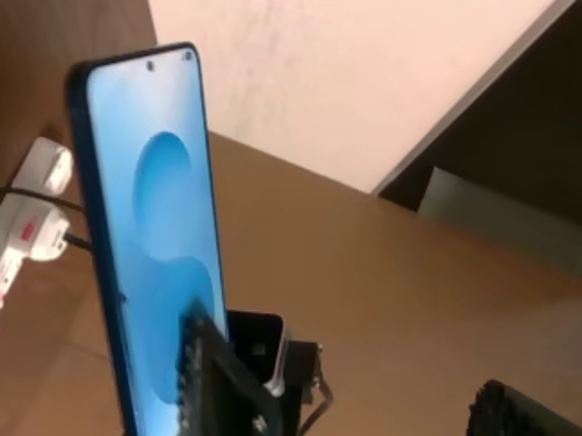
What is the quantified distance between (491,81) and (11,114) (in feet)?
1.433

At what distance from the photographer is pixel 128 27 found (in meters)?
0.634

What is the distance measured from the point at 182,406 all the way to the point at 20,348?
59.7 cm

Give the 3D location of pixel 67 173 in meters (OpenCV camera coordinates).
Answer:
(-0.221, -0.043, 0.554)

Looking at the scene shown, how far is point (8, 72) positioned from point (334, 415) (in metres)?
0.678

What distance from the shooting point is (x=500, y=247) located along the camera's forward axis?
0.960 metres

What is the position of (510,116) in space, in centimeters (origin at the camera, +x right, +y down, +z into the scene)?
(34.7, -16.4, 98.8)

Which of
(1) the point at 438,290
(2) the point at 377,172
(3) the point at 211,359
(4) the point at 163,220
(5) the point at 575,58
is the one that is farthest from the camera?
(5) the point at 575,58

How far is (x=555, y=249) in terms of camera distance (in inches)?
37.93

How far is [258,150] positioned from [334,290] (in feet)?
0.853

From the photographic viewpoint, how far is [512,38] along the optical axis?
1.649 ft

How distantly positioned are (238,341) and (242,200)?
25.41 inches

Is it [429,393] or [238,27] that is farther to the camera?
[429,393]

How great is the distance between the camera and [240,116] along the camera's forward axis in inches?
34.67

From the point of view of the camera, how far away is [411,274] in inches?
37.18

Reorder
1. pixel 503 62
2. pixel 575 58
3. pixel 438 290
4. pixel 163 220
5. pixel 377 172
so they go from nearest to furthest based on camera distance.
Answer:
pixel 163 220
pixel 503 62
pixel 377 172
pixel 438 290
pixel 575 58

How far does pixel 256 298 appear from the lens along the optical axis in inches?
36.35

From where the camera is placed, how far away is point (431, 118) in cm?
67.5

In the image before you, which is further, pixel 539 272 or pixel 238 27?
pixel 539 272

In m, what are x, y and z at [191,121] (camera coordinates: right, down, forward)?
(-0.037, -0.036, 0.215)

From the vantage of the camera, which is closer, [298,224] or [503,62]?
[503,62]

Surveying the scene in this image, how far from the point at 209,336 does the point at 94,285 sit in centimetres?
76.9

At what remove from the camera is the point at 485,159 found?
0.984 meters
